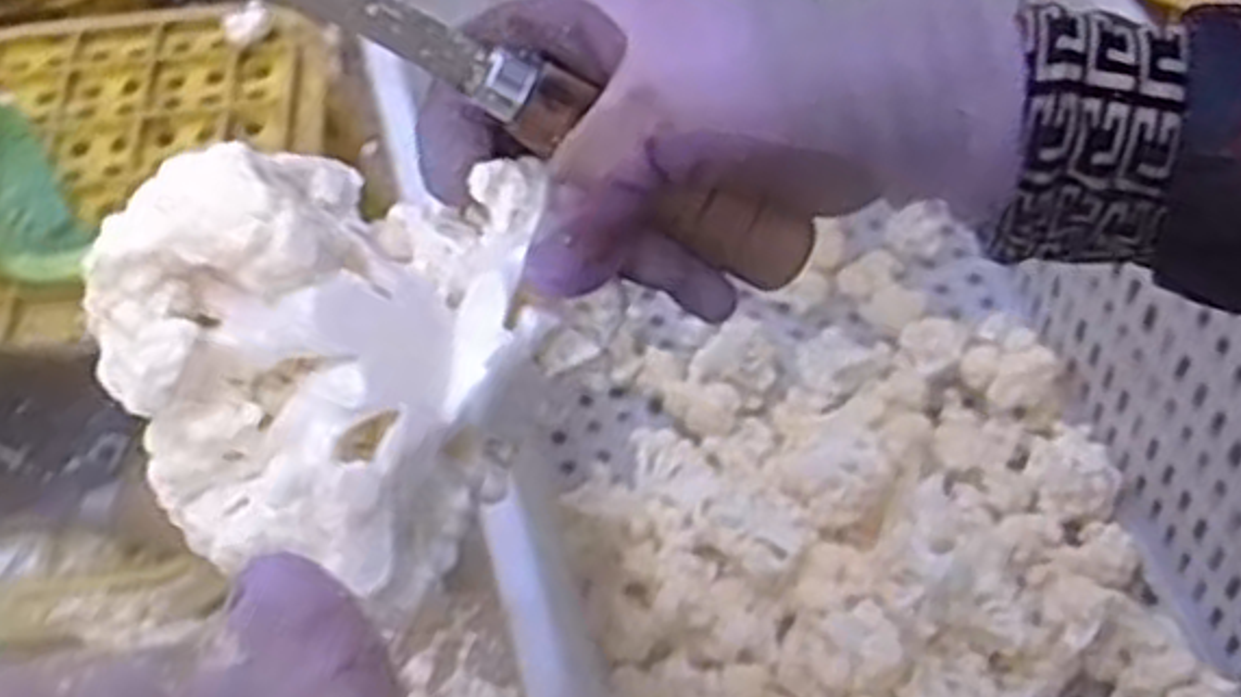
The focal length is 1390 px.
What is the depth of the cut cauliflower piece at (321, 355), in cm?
33.0
